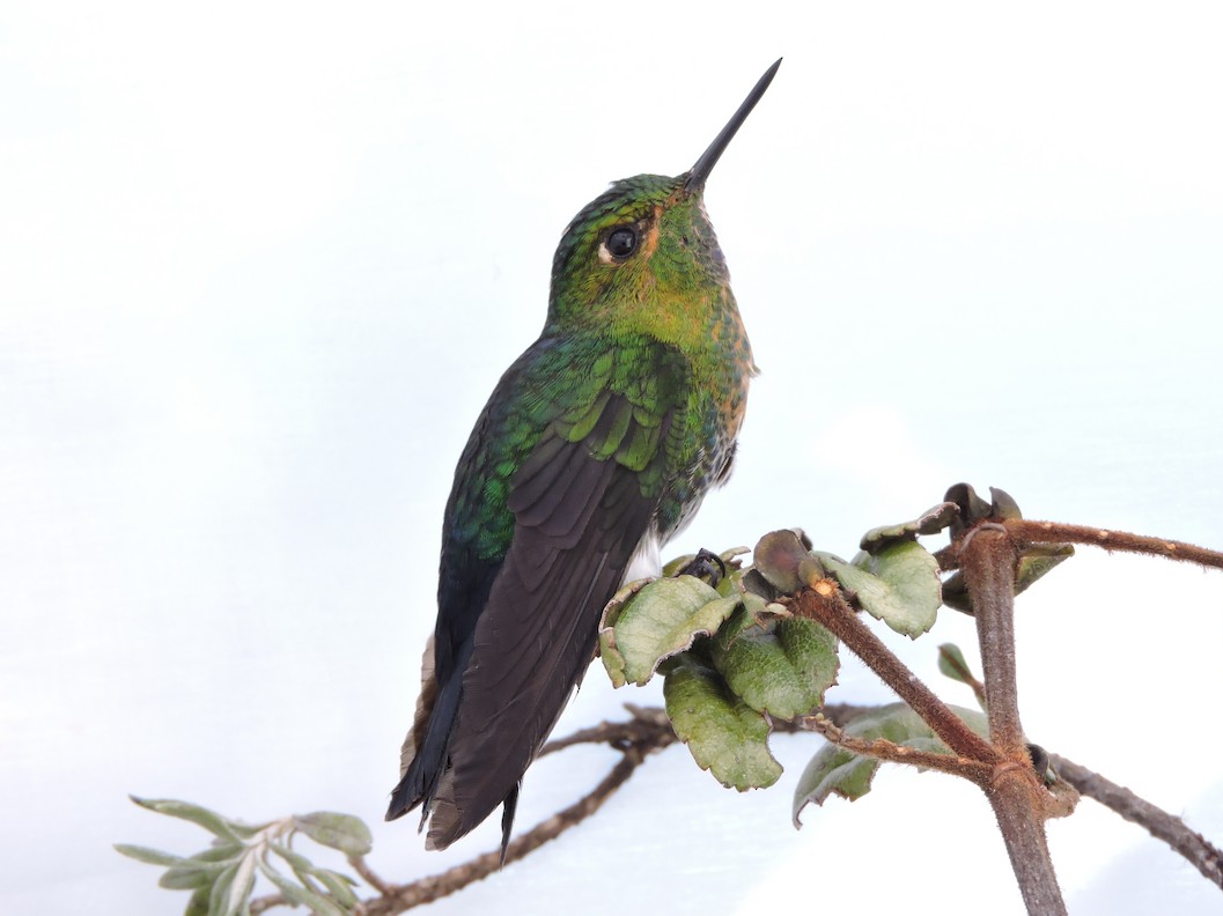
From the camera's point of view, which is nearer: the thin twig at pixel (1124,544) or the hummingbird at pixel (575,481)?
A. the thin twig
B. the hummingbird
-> A.
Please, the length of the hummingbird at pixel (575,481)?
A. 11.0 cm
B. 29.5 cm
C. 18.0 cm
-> A.
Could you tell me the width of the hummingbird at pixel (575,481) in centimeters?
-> 2.9 cm
